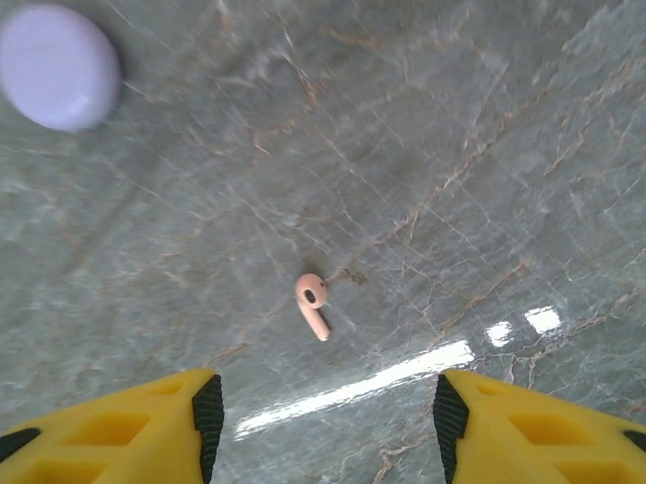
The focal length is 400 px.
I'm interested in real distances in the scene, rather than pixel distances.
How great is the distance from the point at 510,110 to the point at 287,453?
0.19 metres

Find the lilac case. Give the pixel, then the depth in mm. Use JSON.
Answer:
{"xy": [56, 62], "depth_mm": 157}

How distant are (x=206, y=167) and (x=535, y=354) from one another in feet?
0.56

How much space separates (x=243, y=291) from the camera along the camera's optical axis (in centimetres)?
18.7

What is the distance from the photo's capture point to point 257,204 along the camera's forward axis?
17.8 cm

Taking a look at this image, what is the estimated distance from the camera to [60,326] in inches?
8.00

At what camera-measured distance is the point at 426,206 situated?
169 millimetres

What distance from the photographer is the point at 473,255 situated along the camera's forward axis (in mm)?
171

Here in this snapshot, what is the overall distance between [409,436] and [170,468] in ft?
0.50

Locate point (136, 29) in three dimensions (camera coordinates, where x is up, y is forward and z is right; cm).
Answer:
(9.1, 17.1, -8.3)

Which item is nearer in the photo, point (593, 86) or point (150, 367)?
point (593, 86)

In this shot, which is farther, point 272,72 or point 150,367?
point 150,367

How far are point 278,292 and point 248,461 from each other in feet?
0.31

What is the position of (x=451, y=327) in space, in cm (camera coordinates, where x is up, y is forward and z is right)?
(-4.0, 17.8, 5.6)

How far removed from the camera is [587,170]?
159 mm

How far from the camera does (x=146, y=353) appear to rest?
20.0 cm

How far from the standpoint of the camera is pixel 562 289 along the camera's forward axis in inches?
6.64
